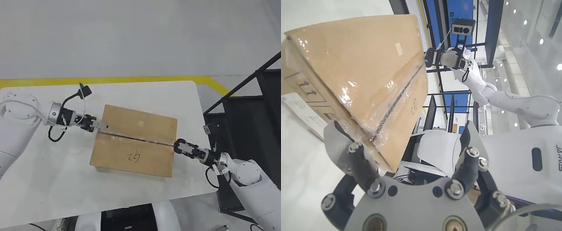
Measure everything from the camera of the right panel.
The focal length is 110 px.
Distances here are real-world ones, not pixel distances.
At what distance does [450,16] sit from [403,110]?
293.8 centimetres

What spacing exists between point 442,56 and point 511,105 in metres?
0.401

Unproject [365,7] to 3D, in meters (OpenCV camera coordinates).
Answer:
(-0.153, -0.335, 0.292)

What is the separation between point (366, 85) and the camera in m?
0.126

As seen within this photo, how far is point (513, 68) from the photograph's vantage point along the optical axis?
3.552m

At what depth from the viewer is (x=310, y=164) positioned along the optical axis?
20.0 centimetres

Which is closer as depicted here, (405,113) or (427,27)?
(405,113)

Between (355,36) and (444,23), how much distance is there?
90.7cm

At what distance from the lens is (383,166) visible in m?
0.194

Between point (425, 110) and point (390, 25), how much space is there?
2.361m

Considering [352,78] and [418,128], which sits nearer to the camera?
[352,78]

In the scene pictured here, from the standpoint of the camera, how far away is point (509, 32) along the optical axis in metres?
3.579

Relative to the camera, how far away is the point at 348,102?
0.105 m

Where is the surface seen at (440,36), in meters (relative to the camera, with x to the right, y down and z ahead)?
(0.176, -0.568, 0.712)

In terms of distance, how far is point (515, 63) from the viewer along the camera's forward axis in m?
3.564

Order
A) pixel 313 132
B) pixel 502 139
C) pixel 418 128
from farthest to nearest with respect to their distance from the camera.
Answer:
pixel 418 128
pixel 502 139
pixel 313 132

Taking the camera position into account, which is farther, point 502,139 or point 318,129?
point 502,139

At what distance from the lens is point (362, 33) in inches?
4.60

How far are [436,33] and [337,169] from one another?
306.9 centimetres

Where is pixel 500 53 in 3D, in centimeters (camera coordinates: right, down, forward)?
(328.6, -248.9, 379.4)

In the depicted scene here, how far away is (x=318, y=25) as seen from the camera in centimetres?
7.7

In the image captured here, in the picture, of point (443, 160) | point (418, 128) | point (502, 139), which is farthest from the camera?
point (418, 128)

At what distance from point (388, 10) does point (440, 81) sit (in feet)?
10.496
